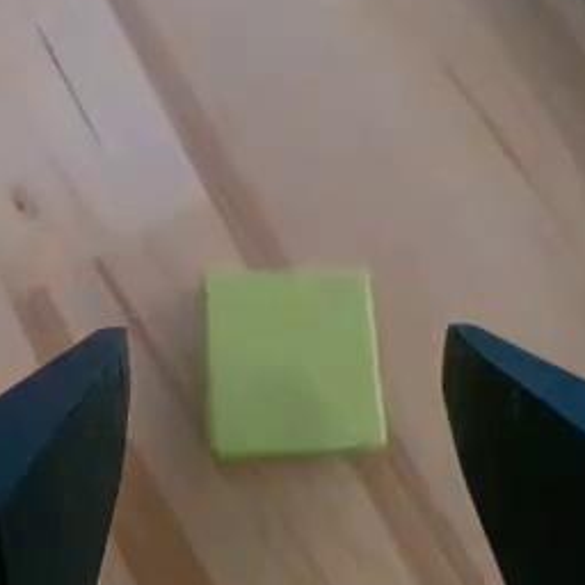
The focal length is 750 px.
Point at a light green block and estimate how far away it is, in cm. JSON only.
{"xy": [291, 359], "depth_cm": 12.7}
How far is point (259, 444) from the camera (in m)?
0.122
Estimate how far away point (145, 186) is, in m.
0.149
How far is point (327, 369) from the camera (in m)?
0.126
